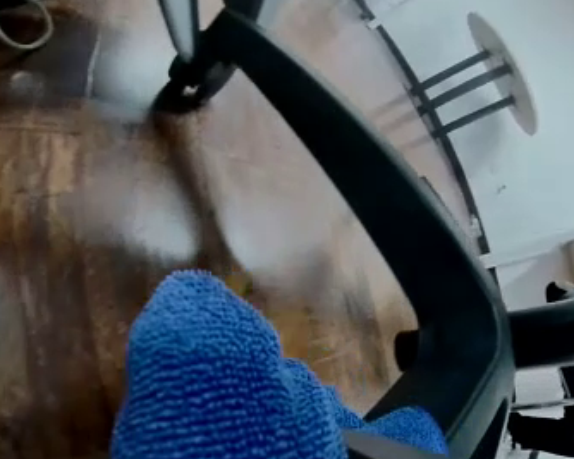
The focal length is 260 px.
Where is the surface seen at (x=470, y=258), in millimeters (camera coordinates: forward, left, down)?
(151, -120, 14)

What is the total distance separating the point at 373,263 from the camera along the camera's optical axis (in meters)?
0.389

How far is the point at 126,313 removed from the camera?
0.456ft

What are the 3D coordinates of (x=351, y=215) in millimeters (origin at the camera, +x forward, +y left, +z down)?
(393, -96, -22)

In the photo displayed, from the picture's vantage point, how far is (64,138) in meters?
0.154

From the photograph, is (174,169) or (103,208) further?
(174,169)

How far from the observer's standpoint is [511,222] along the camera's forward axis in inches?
76.80

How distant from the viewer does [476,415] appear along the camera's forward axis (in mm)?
92

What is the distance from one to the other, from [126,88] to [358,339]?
36.1cm

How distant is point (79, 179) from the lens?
0.500ft

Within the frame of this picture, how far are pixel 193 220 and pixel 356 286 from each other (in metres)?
0.227

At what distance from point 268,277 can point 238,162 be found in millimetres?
122

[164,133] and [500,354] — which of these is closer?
[500,354]

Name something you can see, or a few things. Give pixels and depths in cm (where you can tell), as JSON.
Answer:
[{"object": "curved leg", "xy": [366, 205], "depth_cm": 17.6}, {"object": "cloth", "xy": [231, 454]}]

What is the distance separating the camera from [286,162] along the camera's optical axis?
328 millimetres

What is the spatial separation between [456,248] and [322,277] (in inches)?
6.25

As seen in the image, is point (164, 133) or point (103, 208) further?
point (164, 133)

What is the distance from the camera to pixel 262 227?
25.3 cm
